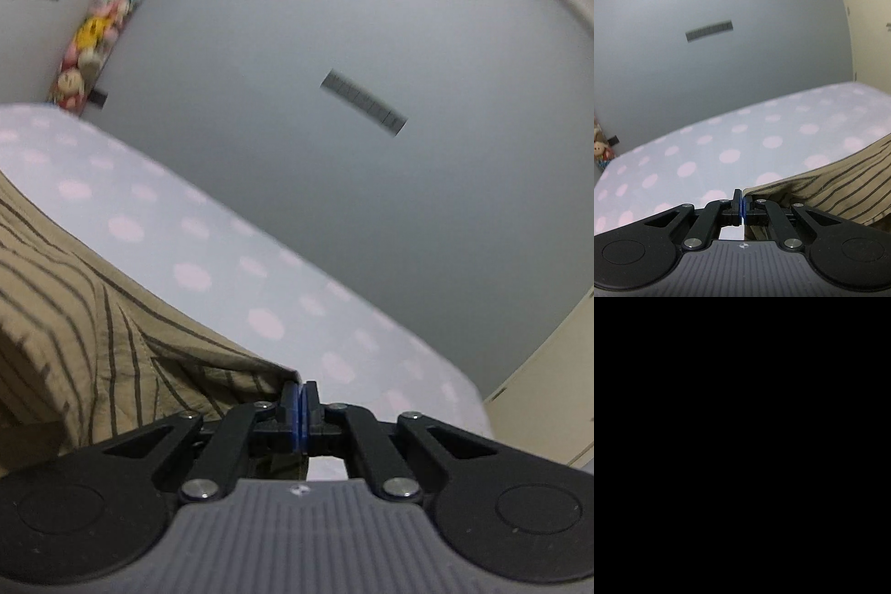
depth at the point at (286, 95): 119 cm
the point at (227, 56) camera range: 112 cm
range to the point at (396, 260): 143 cm
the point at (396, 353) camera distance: 79 cm
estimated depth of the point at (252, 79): 116 cm
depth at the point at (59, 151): 58 cm
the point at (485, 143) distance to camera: 118 cm
